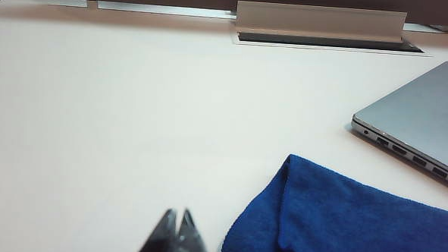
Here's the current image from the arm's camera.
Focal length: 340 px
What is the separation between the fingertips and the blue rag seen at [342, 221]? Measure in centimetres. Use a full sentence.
Measured from the fingertips, the blue rag seen at [342, 221] is 23.6 centimeters away.
